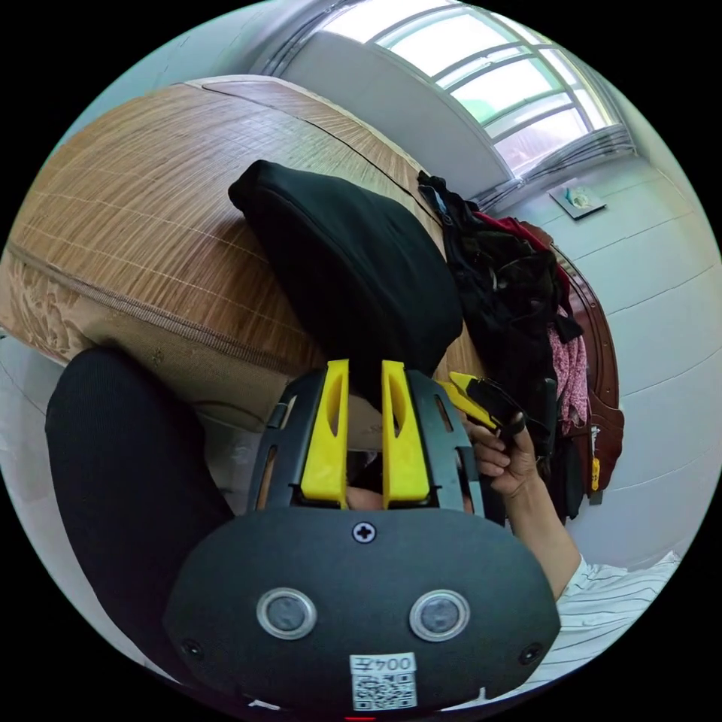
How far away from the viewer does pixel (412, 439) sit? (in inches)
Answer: Roughly 3.1 inches from the viewpoint.
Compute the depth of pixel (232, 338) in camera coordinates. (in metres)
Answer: Depth: 0.175 metres.
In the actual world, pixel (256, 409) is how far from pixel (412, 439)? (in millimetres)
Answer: Around 208 millimetres, point to point.
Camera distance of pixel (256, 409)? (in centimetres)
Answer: About 22.6 centimetres.
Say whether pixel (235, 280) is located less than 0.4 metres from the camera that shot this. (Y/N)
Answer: Y
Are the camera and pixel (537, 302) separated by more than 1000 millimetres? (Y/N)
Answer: N
